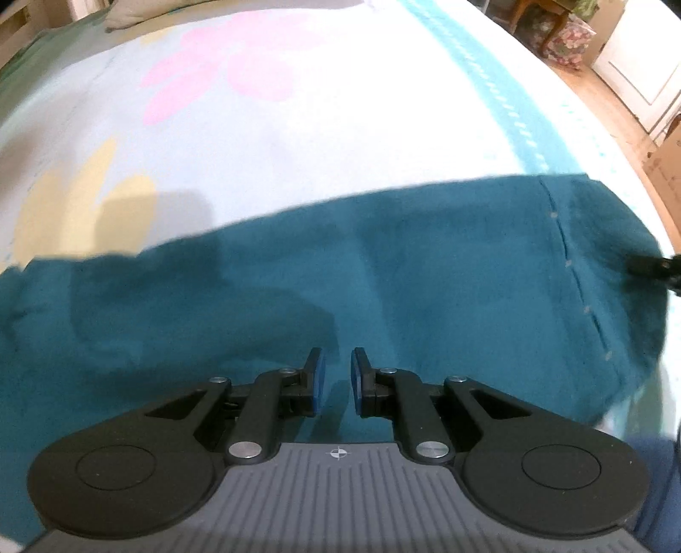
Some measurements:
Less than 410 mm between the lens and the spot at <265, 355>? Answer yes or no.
Yes.

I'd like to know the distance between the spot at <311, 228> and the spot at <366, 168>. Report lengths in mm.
69 mm.

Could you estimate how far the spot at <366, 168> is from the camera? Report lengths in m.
0.226 m.

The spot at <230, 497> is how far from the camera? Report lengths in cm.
4.7 cm.

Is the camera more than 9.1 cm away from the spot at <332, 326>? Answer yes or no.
Yes.

